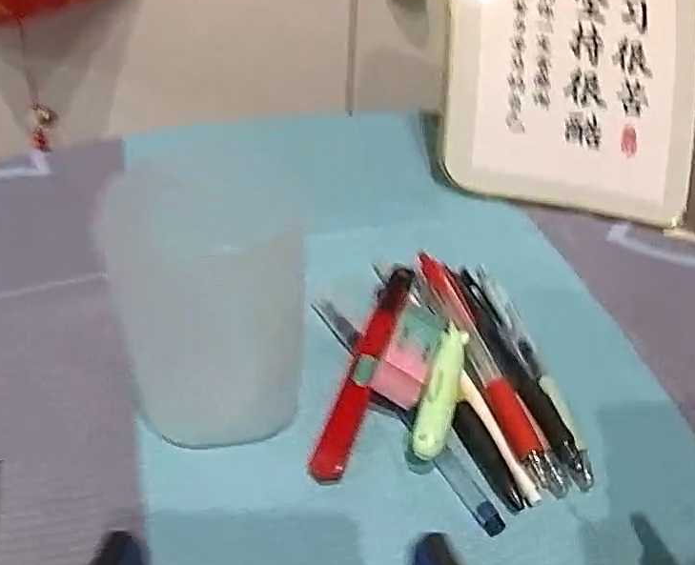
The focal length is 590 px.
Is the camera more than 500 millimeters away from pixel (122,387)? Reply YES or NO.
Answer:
NO
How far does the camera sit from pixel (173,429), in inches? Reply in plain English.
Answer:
Along the camera's viewing axis, pixel (173,429) is 8.6 inches out.
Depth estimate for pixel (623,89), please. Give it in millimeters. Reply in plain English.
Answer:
Pixel (623,89) lies at roughly 374 millimeters from the camera.
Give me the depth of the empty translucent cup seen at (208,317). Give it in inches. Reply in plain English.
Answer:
The camera sees the empty translucent cup seen at (208,317) at a depth of 7.1 inches.
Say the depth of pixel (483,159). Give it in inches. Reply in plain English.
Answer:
Pixel (483,159) is at a depth of 15.3 inches.
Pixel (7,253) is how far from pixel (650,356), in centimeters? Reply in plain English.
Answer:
Measured in 3D, the distance from pixel (650,356) to pixel (7,253) is 37.9 centimeters.
